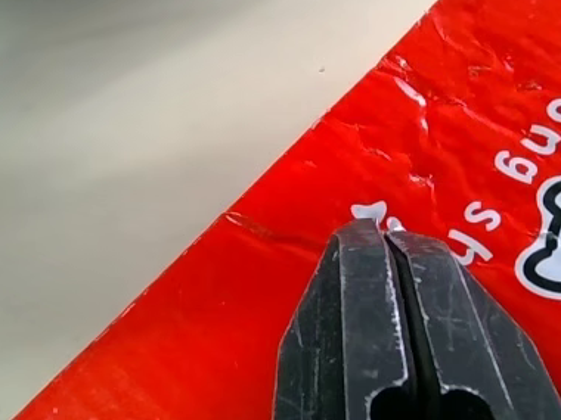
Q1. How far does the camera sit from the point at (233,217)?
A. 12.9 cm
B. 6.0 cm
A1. A.

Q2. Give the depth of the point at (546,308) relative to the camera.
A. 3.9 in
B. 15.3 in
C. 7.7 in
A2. A.

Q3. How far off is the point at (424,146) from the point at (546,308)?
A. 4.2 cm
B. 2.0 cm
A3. A.

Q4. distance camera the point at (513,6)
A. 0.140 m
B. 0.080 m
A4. A.

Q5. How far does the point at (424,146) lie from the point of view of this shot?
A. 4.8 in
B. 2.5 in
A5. A.

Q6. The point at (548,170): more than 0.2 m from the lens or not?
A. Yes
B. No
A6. B.

